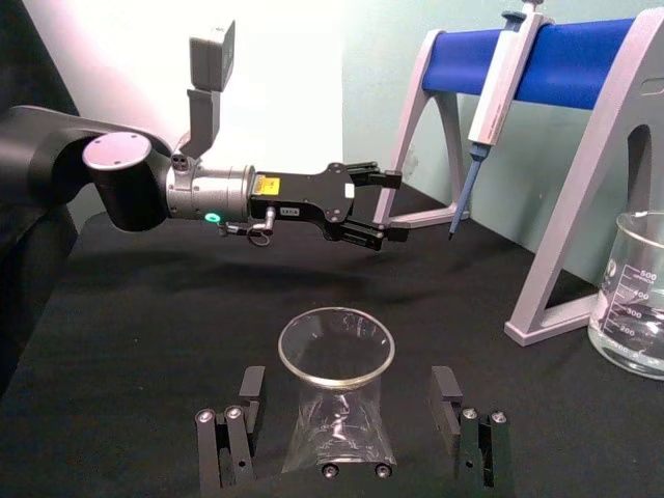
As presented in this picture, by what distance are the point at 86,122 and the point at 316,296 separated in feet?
0.965

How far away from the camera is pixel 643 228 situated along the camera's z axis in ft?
1.170

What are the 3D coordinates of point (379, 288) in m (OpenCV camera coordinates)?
(0.057, 0.046, 0.470)

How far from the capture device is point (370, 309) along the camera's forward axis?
432mm

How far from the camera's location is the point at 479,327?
15.73 inches

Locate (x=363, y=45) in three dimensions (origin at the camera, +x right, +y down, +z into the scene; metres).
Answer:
(0.077, -0.460, 0.914)

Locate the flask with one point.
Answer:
[337,398]

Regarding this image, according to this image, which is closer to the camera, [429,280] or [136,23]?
[429,280]

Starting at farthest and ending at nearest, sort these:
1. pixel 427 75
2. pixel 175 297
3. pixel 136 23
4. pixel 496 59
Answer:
pixel 136 23, pixel 427 75, pixel 175 297, pixel 496 59

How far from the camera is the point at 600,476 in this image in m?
0.258

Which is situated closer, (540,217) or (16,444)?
(16,444)

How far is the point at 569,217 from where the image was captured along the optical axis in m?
0.334

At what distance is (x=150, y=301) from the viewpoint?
0.457 metres

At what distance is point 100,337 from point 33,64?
0.533 meters

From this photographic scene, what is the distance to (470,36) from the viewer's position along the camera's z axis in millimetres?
457

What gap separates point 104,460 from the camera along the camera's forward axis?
0.277 meters

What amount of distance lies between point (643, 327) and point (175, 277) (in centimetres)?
47.8

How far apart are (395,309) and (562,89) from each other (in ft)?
0.834
